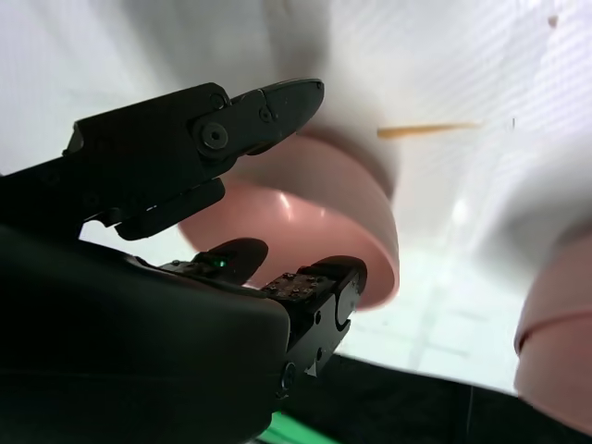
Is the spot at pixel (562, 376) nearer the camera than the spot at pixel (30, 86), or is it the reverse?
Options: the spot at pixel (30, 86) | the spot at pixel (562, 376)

the spot at pixel (562, 376)

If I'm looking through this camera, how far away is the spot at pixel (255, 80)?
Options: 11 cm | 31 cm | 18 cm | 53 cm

18 cm

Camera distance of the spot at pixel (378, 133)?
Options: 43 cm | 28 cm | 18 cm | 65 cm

18 cm

